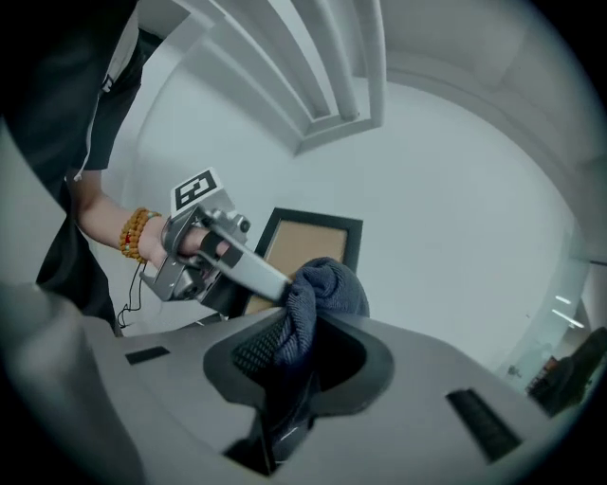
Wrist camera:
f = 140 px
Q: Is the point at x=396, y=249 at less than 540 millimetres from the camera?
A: Nope
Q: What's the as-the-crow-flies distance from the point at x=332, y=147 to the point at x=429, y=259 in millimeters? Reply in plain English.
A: 927 millimetres
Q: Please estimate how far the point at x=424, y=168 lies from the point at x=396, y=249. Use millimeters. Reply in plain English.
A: Best guess: 519 millimetres.
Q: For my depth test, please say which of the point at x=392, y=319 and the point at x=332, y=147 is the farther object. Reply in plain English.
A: I'd go with the point at x=332, y=147.
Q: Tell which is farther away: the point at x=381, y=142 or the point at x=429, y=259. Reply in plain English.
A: The point at x=381, y=142 is the more distant one.
